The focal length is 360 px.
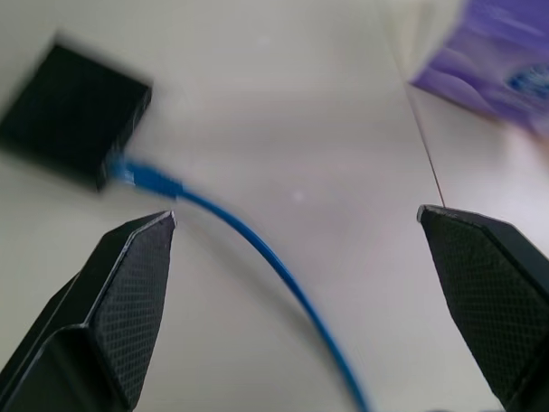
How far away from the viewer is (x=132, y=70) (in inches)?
7.27

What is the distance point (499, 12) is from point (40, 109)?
24.1 cm

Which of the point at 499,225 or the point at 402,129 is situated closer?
the point at 499,225

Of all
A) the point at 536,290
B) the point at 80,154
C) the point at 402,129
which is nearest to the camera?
the point at 536,290

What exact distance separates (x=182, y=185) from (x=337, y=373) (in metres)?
0.122

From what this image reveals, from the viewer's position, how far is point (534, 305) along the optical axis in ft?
0.202

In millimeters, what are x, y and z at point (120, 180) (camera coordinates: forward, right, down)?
(166, -73, -12)

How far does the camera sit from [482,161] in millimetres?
258

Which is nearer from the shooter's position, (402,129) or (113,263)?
(113,263)

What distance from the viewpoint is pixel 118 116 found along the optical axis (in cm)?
16.5

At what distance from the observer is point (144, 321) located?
0.075 m

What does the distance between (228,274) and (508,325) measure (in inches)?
4.97

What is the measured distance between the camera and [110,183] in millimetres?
166

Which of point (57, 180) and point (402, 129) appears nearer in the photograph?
point (57, 180)

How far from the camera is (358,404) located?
177mm

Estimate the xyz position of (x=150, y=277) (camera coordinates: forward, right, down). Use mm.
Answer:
(81, -28, 16)

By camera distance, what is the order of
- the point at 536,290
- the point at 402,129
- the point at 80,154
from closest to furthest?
1. the point at 536,290
2. the point at 80,154
3. the point at 402,129

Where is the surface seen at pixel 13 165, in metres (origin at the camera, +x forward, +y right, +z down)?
(0.154, -0.117, -0.018)

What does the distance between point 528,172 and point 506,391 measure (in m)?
0.257

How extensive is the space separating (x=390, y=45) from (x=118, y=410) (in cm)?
27.0

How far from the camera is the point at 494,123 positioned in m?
0.271

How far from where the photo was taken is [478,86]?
24.5 centimetres

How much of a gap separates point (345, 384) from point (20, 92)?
0.206 m
